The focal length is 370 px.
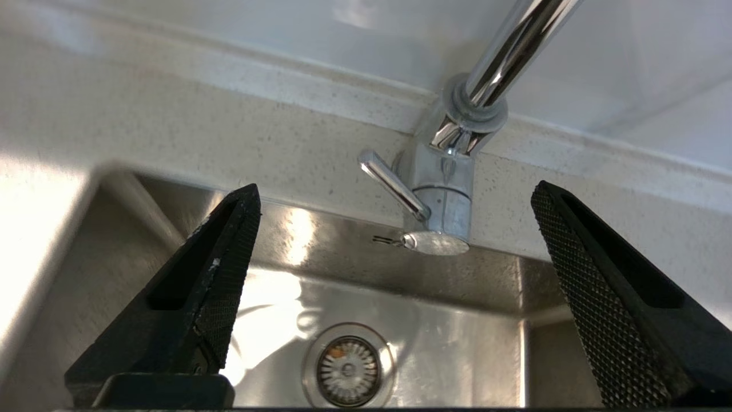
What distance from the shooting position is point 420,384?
495 millimetres

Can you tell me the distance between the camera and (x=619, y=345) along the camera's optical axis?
0.078 metres

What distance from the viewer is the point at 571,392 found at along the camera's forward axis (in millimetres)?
409

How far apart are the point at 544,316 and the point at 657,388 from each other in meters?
0.451

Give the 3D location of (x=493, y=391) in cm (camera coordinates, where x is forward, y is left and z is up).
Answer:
(49.2, -16.8, -23.5)

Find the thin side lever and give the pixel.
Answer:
(393, 185)

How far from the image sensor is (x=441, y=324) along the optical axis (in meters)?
0.528

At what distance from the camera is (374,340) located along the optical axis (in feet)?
1.657

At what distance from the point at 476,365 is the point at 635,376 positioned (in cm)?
47.5

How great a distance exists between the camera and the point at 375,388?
48.2cm

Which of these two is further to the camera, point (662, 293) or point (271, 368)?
point (271, 368)

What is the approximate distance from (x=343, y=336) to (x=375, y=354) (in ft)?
0.160

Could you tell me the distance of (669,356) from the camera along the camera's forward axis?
65 mm

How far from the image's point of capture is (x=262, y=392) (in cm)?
45.5

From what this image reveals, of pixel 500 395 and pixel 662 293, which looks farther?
pixel 500 395

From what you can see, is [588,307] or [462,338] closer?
[588,307]

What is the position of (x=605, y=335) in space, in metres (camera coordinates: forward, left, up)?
(0.083, -0.053, -0.027)

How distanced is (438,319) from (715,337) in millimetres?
480
